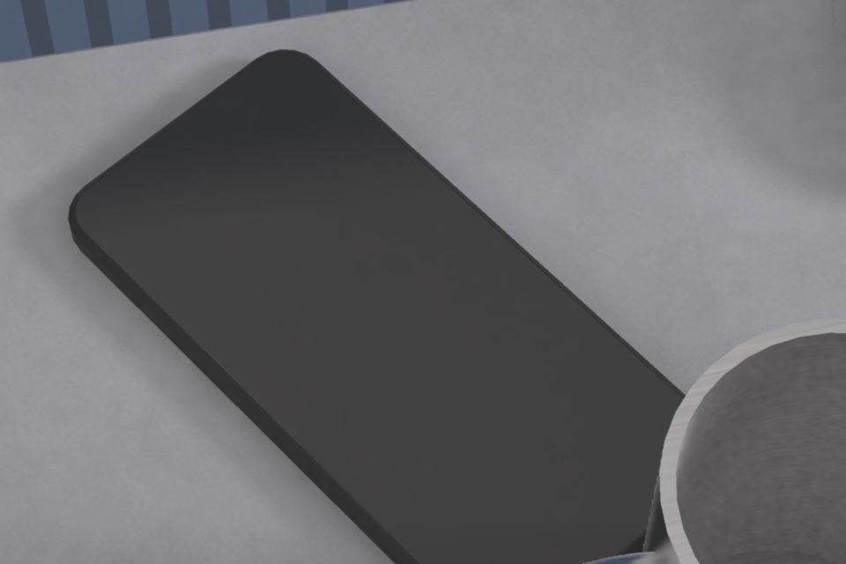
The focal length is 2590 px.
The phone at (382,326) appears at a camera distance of 59.9 cm.
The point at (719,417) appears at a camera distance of 50.2 cm.
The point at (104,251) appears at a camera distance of 60.9 cm.
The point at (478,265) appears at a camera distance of 60.8 cm.
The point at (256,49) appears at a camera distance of 64.8 cm.
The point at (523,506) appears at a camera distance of 57.7 cm.
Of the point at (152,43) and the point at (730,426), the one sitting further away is the point at (152,43).
